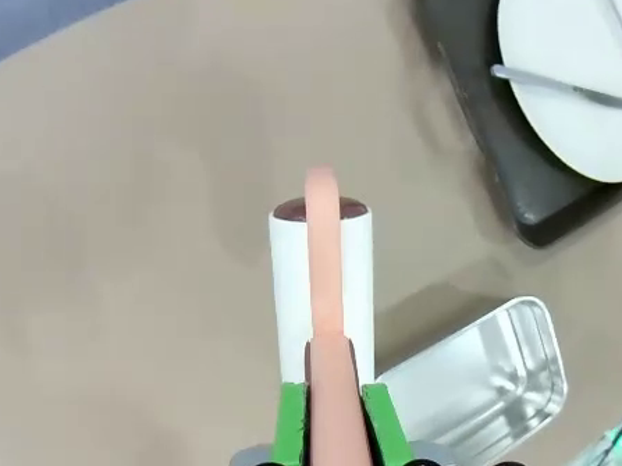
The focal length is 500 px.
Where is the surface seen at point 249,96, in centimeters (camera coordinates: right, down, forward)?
(-4.9, -11.0, 39.6)

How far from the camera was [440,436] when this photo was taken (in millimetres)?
435

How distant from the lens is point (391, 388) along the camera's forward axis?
423mm

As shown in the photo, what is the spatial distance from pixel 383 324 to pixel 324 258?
258mm

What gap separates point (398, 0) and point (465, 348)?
0.326 metres

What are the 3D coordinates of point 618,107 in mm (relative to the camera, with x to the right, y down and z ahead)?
(336, -146, 477)

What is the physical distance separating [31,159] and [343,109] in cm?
25.6

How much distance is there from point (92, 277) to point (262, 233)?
0.454 feet

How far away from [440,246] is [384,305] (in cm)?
7.3

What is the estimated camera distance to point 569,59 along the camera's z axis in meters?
0.463

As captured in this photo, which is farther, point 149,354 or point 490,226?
point 490,226

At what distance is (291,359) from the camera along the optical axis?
20.9 cm

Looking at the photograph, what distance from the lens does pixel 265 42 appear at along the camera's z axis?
0.398 meters

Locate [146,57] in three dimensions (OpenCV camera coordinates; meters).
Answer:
(-0.131, -0.141, 0.375)

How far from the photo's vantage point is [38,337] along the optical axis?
354mm

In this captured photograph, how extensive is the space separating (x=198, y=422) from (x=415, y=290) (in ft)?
0.707

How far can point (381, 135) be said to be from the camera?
0.423 metres

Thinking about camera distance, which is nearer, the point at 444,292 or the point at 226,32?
the point at 226,32

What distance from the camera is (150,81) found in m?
0.376

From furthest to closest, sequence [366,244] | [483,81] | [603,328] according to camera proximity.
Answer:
1. [603,328]
2. [483,81]
3. [366,244]

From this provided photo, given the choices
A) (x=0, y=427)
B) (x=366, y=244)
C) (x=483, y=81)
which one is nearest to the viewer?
(x=366, y=244)

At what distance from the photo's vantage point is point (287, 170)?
15.87 inches
